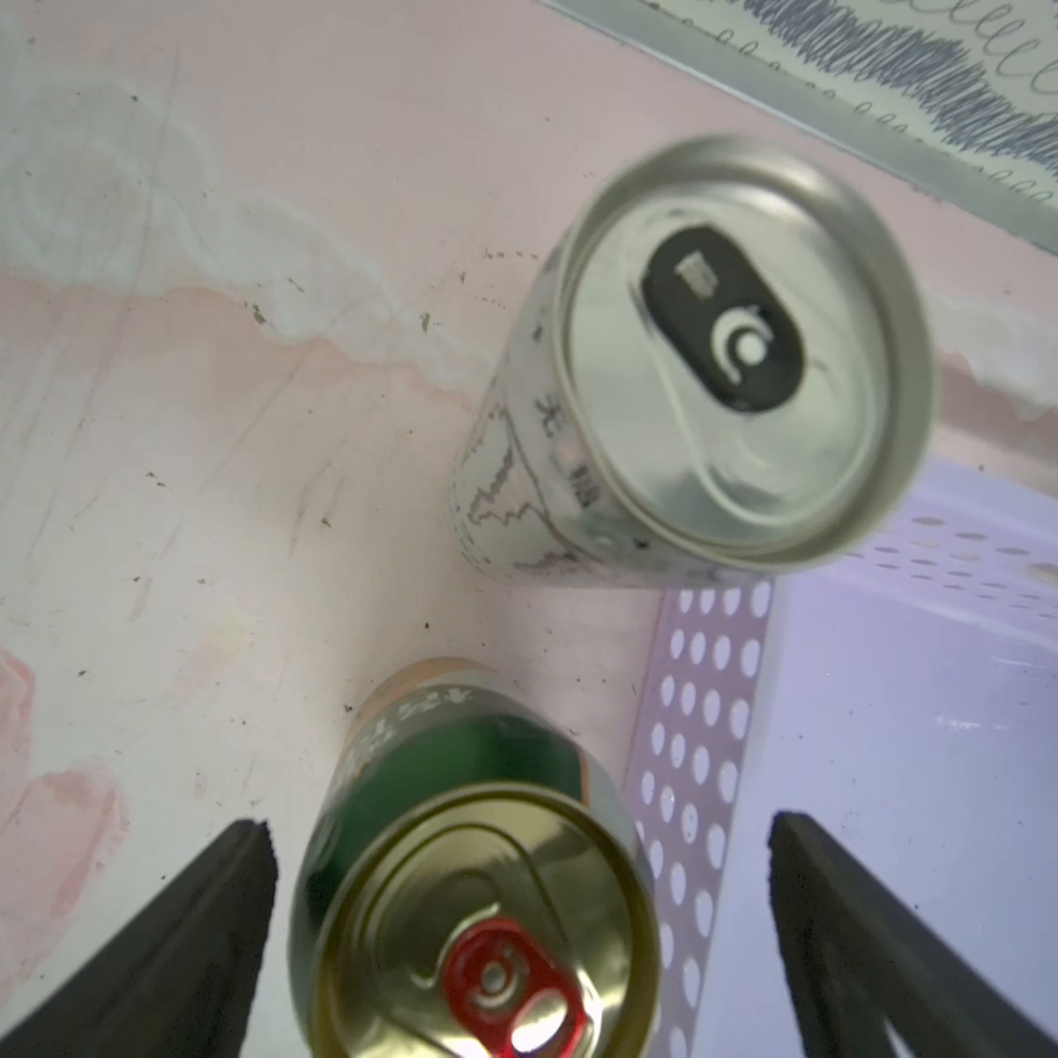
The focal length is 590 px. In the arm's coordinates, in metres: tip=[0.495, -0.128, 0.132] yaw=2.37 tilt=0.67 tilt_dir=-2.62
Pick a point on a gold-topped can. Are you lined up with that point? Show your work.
Gold-topped can: pixel (473, 924)
Spot straight below the gripper: (520, 851)
Gap right in the image: about -0.006 m
Gap up in the image: about -0.009 m
Image right, in the arm's axes = (cos(yaw), sin(yaw)) = (cos(2.37), sin(2.37)) = (-0.717, 0.697)
Image up, in the arm's axes = (-sin(yaw), cos(yaw)) = (-0.697, -0.717)
Move = gap right * image right + gap up * image up = -0.006 * (-0.717, 0.697) + (-0.009) * (-0.697, -0.717) = (0.011, 0.002) m
Goal = tip + move = (0.495, -0.128) + (0.011, 0.002) = (0.506, -0.126) m
Distance to move = sqrt(0.011^2 + 0.002^2) = 0.011 m
Lined up (within 0.02 m)? 0.011 < 0.02, so yes
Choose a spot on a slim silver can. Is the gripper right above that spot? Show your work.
Slim silver can: pixel (738, 356)
Spot straight below the gripper: (520, 851)
Gap right in the image: about 0.022 m
Gap up in the image: about 0.065 m
Image right, in the arm's axes = (cos(yaw), sin(yaw)) = (cos(2.37), sin(2.37)) = (-0.717, 0.697)
Image up, in the arm's axes = (-sin(yaw), cos(yaw)) = (-0.697, -0.717)
Move = gap right * image right + gap up * image up = 0.022 * (-0.717, 0.697) + 0.065 * (-0.697, -0.717) = (-0.061, -0.031) m
Goal = tip + move = (0.495, -0.128) + (-0.061, -0.031) = (0.434, -0.159) m
Distance to move = sqrt((-0.061)^2 + (-0.031)^2) = 0.068 m
Lined up (within 0.02 m)? 0.068 >= 0.02, so no
